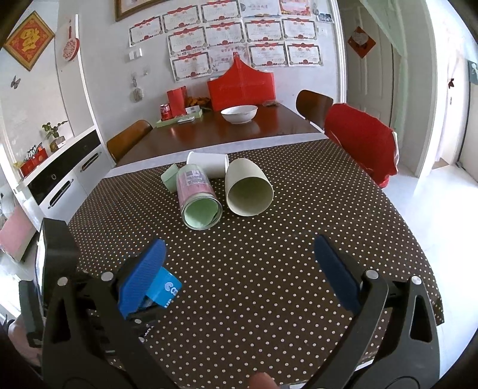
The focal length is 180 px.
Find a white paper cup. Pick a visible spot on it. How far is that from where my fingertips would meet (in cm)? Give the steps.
Where the fingertips would meet: pixel (241, 236), depth ≈ 12.9 cm
White paper cup: pixel (249, 192), depth ≈ 33.6 cm
Ahead = object depth − fingertip depth = 33.6 − 12.9 = 20.7 cm
Right of the fingertips ≈ 1.7 cm
Down from the fingertips ≈ -2.3 cm
Total distance = √(ahead² + right² + down²) = √(20.7² + 1.7² + (-2.3)²) = 20.9 cm
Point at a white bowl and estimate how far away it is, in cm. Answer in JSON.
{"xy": [241, 114], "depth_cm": 74.8}
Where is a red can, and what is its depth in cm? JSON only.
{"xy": [166, 114], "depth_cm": 109.8}
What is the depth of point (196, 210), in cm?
30.4
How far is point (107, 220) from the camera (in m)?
0.362
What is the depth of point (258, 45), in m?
1.025
